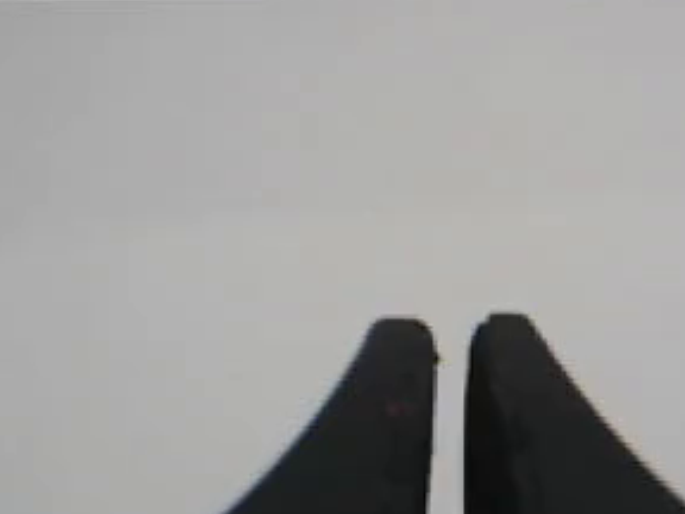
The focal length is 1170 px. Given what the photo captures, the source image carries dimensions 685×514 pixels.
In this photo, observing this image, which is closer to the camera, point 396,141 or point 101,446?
point 101,446

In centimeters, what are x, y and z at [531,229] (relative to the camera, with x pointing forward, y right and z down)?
(49.4, 8.0, -1.1)

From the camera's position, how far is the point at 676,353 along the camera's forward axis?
0.426 meters

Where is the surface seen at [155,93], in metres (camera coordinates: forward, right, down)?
(0.609, -0.096, -0.084)

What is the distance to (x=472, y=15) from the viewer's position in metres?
0.681

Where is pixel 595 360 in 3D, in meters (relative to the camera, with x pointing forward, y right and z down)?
(0.424, 0.092, 0.038)

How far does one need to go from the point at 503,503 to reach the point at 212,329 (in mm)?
365

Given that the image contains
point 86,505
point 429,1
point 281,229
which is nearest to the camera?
point 86,505

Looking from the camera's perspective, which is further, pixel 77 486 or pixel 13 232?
pixel 13 232

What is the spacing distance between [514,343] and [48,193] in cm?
45.0

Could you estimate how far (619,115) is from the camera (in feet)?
1.887

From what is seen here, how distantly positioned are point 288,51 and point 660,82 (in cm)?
20.4

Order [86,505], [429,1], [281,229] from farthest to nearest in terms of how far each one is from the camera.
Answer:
1. [429,1]
2. [281,229]
3. [86,505]

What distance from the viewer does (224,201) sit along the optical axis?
0.523 metres

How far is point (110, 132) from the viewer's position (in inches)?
22.74

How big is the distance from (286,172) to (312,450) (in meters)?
0.456

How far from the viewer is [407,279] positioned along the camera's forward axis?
0.471m

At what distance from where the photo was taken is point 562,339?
43.5cm

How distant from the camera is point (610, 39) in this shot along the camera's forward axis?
0.648m

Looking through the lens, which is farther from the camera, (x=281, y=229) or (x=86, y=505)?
(x=281, y=229)

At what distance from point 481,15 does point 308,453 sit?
0.617 metres

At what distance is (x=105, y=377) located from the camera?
432 millimetres

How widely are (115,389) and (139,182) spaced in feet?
0.451
